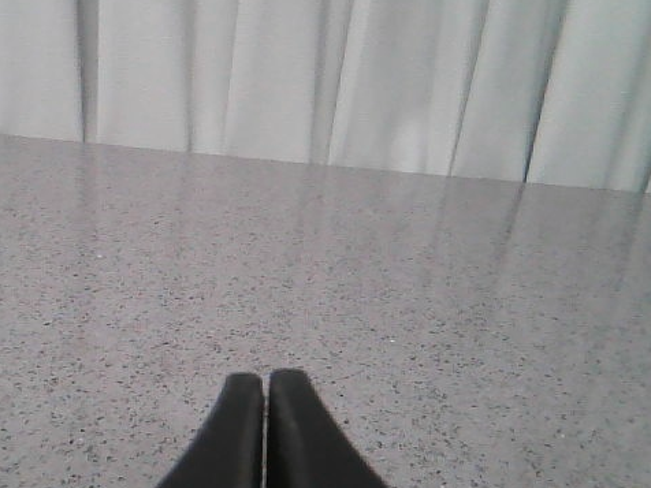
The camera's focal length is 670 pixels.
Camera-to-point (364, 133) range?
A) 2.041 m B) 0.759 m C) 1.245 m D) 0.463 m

B

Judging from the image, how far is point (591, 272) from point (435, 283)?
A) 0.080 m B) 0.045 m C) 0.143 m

C

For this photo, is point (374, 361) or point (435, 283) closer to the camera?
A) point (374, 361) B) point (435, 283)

A

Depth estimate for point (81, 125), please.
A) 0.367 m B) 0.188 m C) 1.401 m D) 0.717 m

D

